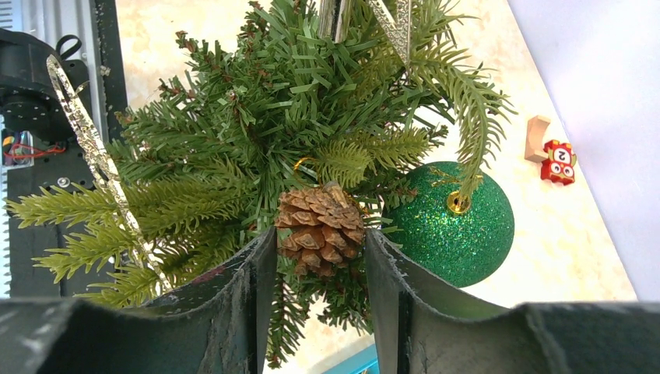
<question>From this vantage point, how far off is the pine cone at (319, 214) in m? Round it.</question>
<answer>0.14</answer>
